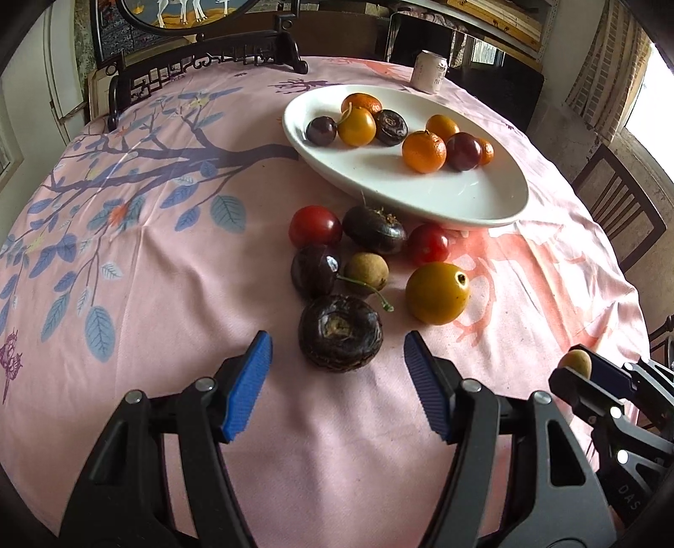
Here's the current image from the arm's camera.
Please verify whether the lens is less than 7 cm from the small tan fruit located at (x=365, y=271). Answer: no
Measure how far the dark wrinkled fruit located at (x=340, y=332) and the spot at pixel (x=199, y=68) are from each other. Answer: Roughly 53.9 cm.
Estimate the camera's range to the dark wrinkled fruit located at (x=340, y=332). Answer: Estimated at 11.8 cm.
From where this photo was taken, how far away is the white oval plate located at (x=455, y=197)? Answer: Around 20.8 cm.
Based on this photo, what's the distance between the small tan fruit located at (x=365, y=271) and the yellow-orange fruit located at (x=437, y=291)? Answer: They're about 4.0 cm apart.
Let me check the distance from the spot at pixel (x=175, y=318) to the white oval plate located at (x=455, y=197). Answer: Roughly 23.3 cm.
How far does the yellow-orange fruit located at (x=437, y=291) lie from the point of view of this shot? Answer: I'd estimate 12.5 cm.
